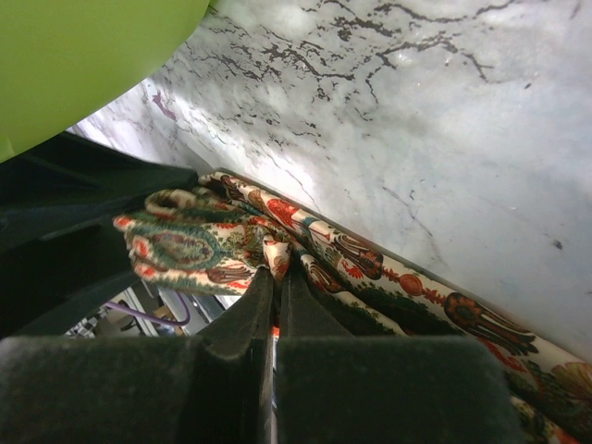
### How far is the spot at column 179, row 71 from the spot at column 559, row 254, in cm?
14.6 cm

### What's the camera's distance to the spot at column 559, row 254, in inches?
2.4 in

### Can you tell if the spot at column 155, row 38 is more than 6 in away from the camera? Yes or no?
no

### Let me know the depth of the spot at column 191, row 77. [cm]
14.4 cm

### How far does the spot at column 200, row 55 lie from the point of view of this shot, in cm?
12.8 cm

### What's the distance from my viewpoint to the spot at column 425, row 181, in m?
0.076 m

